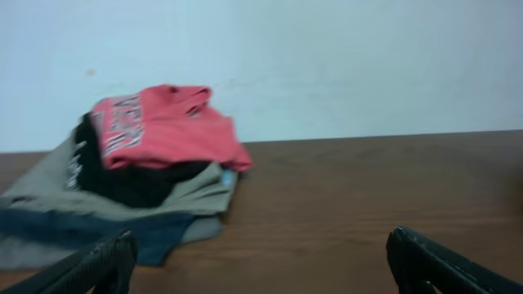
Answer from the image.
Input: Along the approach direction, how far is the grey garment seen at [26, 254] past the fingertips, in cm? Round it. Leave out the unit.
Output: 14
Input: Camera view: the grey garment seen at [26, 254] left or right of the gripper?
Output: left
